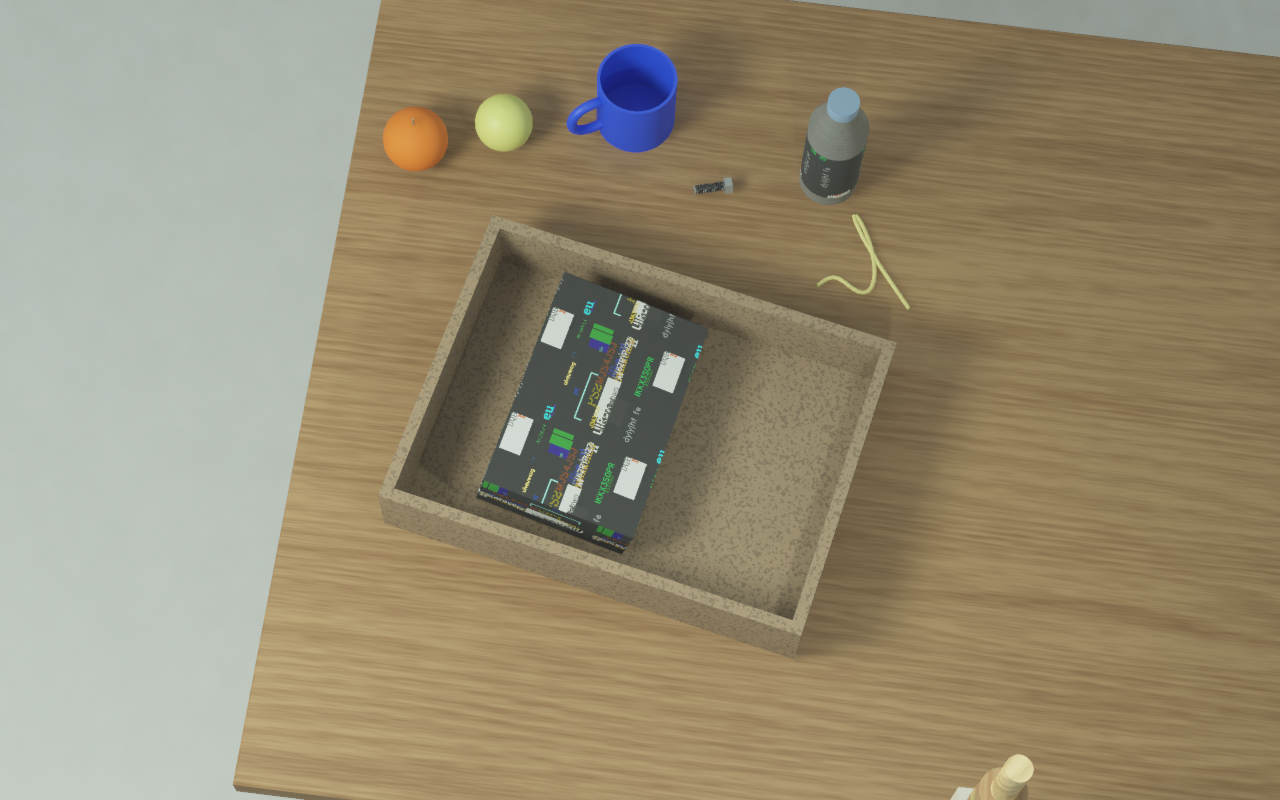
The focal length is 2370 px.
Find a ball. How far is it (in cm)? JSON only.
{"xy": [503, 122], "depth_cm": 231.0}
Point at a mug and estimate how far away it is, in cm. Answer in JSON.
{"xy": [632, 99], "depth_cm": 237.9}
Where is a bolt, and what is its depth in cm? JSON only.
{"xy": [715, 187], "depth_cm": 233.6}
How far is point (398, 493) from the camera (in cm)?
213.8
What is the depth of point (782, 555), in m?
2.200
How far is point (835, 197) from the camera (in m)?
2.329
